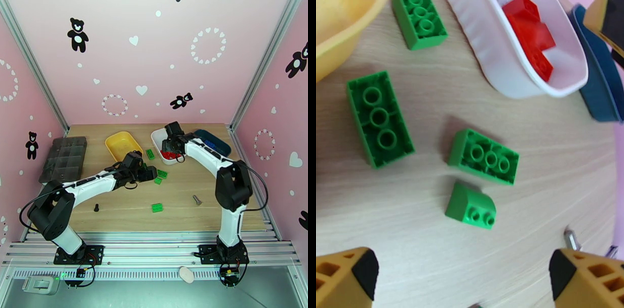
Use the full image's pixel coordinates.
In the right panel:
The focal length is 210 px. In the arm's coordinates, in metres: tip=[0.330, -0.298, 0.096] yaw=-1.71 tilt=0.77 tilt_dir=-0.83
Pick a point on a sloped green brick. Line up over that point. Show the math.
Sloped green brick: pixel (471, 205)
Spot straight below the gripper: (407, 226)
Offset right in the image ~ 0.042 m
Offset up in the image ~ 0.019 m
Image right, in the arm's axes = (cos(yaw), sin(yaw)) = (cos(-1.71), sin(-1.71)) = (-0.139, -0.990)
Image up, in the arm's axes = (-sin(yaw), cos(yaw)) = (0.990, -0.139)
Move = offset right * image right + offset up * image up = 0.042 * (-0.139, -0.990) + 0.019 * (0.990, -0.139) = (0.013, -0.044) m
Goal = tip + move = (0.330, -0.298) + (0.013, -0.044) = (0.343, -0.342) m
Length of the move = sqrt(0.013**2 + (-0.044)**2) = 0.046 m
Lined up before moving (within 0.02 m)? 0.046 >= 0.02, so no
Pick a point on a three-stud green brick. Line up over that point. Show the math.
Three-stud green brick: pixel (483, 155)
Spot straight below the gripper: (407, 226)
Offset right in the image ~ 0.060 m
Offset up in the image ~ 0.059 m
Image right, in the arm's axes = (cos(yaw), sin(yaw)) = (cos(-1.71), sin(-1.71)) = (-0.139, -0.990)
Image up, in the arm's axes = (-sin(yaw), cos(yaw)) = (0.990, -0.139)
Move = offset right * image right + offset up * image up = 0.060 * (-0.139, -0.990) + 0.059 * (0.990, -0.139) = (0.050, -0.068) m
Goal = tip + move = (0.330, -0.298) + (0.050, -0.068) = (0.380, -0.366) m
Length of the move = sqrt(0.050**2 + (-0.068)**2) = 0.084 m
Lined up before moving (within 0.02 m)? 0.084 >= 0.02, so no
